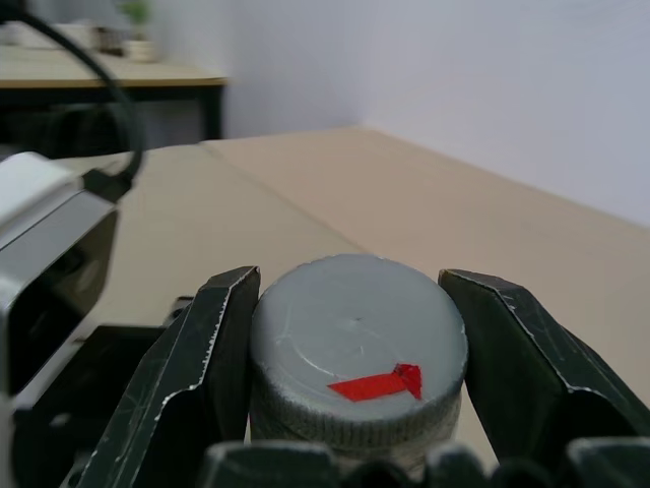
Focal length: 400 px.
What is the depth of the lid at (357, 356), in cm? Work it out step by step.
Physical size ≈ 4.2 cm
Edge pixels: (251, 333), (464, 380)
Size in the image = √((464 - 251)² + (380 - 333)²) = 218 px
Distance from the camera = focal length × physical size / size in the image = 400 × 4.2 / 218 = 7.7 cm
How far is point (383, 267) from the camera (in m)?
0.10
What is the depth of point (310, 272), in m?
0.09
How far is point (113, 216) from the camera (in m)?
0.12
